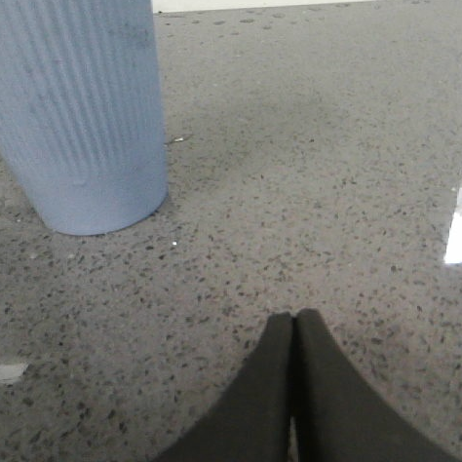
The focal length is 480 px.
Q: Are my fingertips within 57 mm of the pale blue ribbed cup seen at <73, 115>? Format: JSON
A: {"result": false}
